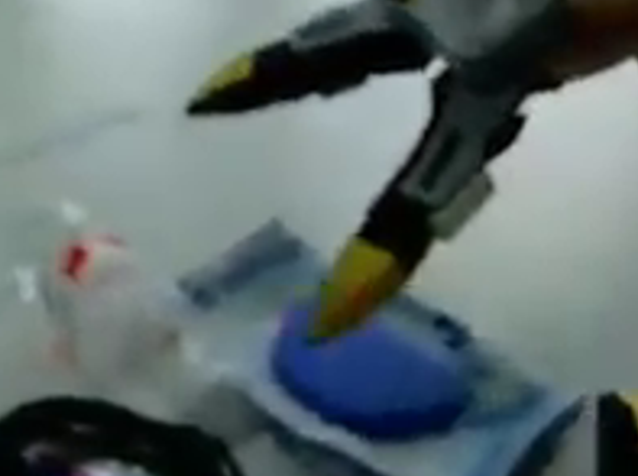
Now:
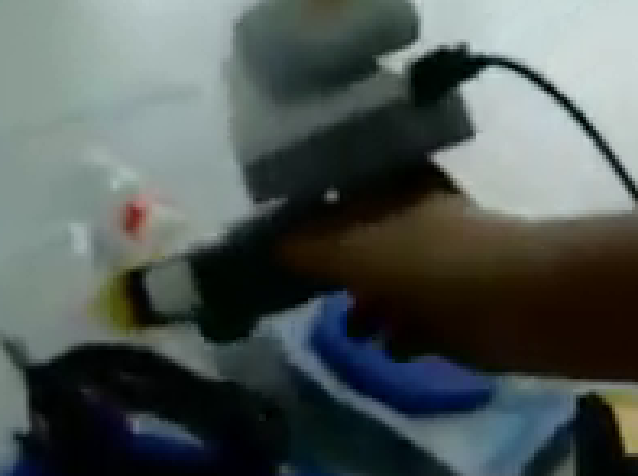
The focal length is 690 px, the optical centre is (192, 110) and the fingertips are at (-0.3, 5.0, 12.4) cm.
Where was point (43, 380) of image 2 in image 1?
out of view
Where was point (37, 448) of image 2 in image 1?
out of view
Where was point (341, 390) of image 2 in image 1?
[304, 423]
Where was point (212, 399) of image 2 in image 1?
[171, 443]
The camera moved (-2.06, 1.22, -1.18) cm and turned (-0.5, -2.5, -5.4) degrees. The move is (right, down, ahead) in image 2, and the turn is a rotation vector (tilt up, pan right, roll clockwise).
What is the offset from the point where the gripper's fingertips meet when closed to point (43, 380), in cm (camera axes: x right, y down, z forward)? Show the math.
Same point in image 1: out of view, so can't triangulate
Estimated depth ≈ 23.4 cm
Right of the camera ≈ -5.4 cm
Down from the camera ≈ 9.8 cm
From the fingertips = (right, down, depth) − fingertips = (-5.4, 9.8, 23.4) − (-0.3, 5.0, 12.4) = (-5.1, 4.8, 11.0) cm
Would the fingertips close on that exact spot? no
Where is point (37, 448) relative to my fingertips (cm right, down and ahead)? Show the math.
Same point in image 1: out of view, so can't triangulate
Estimated depth ≈ 21.4 cm
Right of the camera ≈ -5.4 cm
Down from the camera ≈ 11.7 cm
From the fingertips = (right, down, depth) − fingertips = (-5.4, 11.7, 21.4) − (-0.3, 5.0, 12.4) = (-5.1, 6.7, 9.0) cm
Would the fingertips close on that exact spot? no
